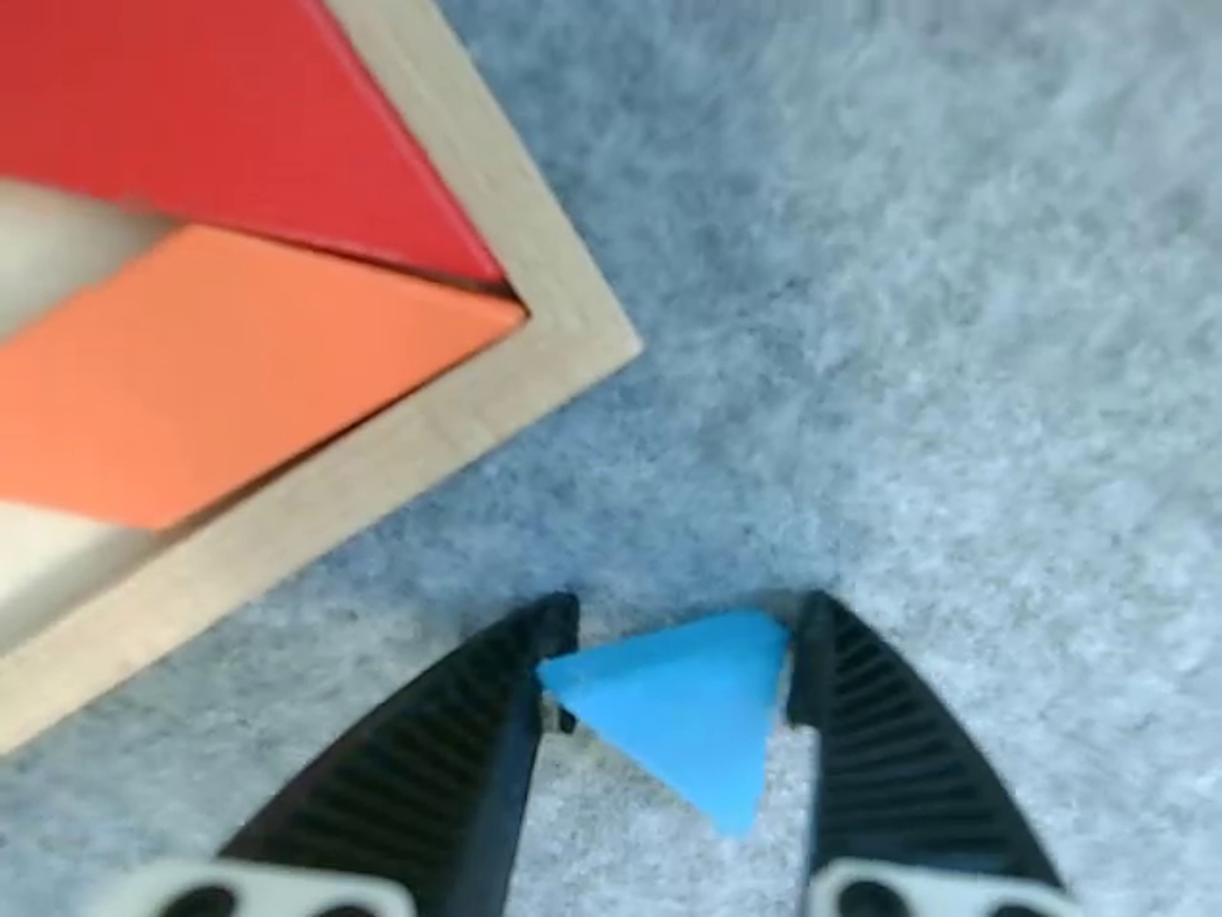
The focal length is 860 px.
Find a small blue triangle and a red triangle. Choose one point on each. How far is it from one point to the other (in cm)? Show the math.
Small blue triangle: pixel (686, 705), depth ≈ 10.7 cm
Red triangle: pixel (231, 115), depth ≈ 8.3 cm
Gap in the image plane ≈ 7.8 cm
Depth gap = 10.7 - 8.3 = 2.4 cm
Straight-line distance = sqrt(gap in the image plane^2 + depth gap^2) = sqrt(7.8^2 + 2.4^2) = 8.2 cm
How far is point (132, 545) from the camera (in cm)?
10.6
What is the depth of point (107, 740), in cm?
11.5
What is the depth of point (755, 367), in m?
0.110
